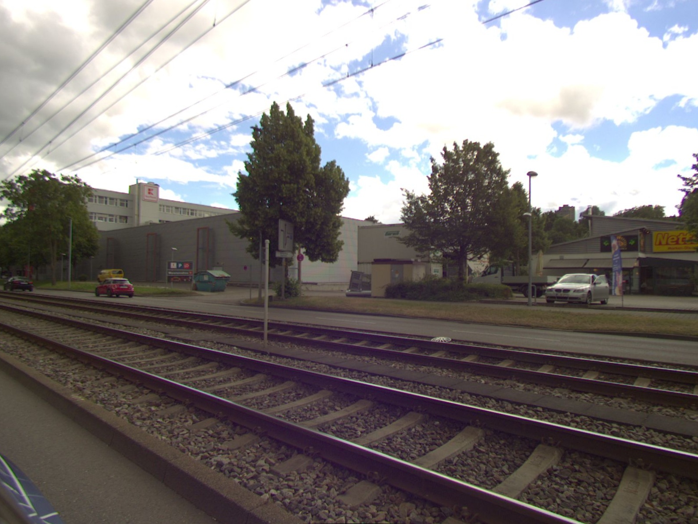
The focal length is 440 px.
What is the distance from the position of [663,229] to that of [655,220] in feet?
3.69

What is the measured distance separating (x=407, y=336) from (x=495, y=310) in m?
7.95

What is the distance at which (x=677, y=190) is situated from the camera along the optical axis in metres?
17.5

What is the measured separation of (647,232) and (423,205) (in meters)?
27.9

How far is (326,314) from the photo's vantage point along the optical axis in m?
21.3

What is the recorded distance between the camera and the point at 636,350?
939cm

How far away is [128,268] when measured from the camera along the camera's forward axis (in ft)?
249

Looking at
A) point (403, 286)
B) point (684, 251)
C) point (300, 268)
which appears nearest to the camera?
point (403, 286)

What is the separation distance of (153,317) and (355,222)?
46.4 meters

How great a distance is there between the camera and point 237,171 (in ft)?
83.7

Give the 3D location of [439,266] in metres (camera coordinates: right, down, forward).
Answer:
(6.73, 0.32, 32.13)

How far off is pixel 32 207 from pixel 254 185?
45238 millimetres

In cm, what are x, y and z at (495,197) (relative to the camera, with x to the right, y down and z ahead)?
(771, -330, 2270)

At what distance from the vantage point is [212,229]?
60448 millimetres

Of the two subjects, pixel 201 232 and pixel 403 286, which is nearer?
pixel 403 286

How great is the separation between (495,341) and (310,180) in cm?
1657

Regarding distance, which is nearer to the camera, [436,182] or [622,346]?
[622,346]

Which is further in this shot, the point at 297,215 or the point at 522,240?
the point at 297,215

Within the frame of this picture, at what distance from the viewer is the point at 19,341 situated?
9.89 meters

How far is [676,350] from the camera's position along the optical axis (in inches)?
378

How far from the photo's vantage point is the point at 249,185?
83.5 feet

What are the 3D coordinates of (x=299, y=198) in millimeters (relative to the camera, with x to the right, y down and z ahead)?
(-2744, -3461, 24658)

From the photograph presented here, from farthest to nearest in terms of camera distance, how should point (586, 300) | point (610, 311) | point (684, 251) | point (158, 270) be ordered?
1. point (158, 270)
2. point (684, 251)
3. point (586, 300)
4. point (610, 311)
